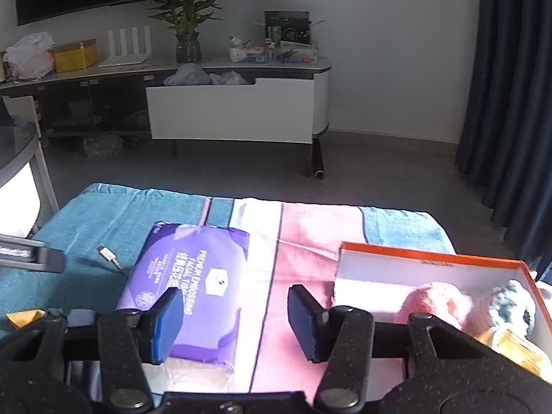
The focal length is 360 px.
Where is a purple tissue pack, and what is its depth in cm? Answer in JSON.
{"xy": [197, 260], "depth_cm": 30.2}
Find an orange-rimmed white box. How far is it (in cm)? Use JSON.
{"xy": [375, 278], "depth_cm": 36.0}
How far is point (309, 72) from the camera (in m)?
1.195
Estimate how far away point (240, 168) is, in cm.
151.0
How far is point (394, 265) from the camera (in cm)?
34.9
